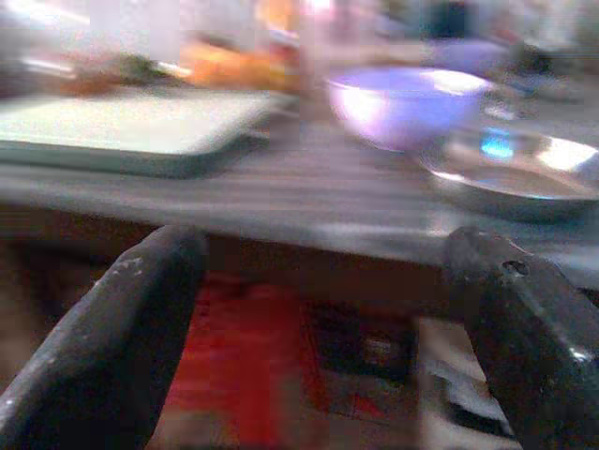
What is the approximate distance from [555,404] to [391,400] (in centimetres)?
95.6

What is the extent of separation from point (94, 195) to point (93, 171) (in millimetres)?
44

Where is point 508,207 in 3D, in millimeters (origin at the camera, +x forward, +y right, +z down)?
(228, 122, -11)

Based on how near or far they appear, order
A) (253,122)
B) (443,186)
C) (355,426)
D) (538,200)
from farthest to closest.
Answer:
1. (355,426)
2. (253,122)
3. (443,186)
4. (538,200)

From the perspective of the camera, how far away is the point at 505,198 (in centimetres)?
22.1

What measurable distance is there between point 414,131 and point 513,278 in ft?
0.898

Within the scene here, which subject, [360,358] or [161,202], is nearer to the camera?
[161,202]

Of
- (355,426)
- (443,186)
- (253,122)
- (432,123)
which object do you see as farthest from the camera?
(355,426)

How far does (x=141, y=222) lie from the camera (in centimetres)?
26.6

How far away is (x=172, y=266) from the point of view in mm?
76

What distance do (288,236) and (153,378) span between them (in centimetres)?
17.4

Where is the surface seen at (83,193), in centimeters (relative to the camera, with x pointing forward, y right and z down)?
(28.1, -16.3, -2.4)

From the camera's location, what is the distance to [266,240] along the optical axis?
245mm

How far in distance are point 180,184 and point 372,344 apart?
2.326ft

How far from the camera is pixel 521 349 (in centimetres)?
6.8

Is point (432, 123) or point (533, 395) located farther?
point (432, 123)

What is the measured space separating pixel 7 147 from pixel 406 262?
0.341m

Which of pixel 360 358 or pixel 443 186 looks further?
pixel 360 358

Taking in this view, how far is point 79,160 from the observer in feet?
1.020

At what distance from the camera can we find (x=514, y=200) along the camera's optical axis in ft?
0.721

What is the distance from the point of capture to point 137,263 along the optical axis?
0.233 ft

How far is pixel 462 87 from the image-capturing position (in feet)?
1.165

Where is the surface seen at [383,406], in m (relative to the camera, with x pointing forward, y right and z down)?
(0.907, 0.187, 0.428)
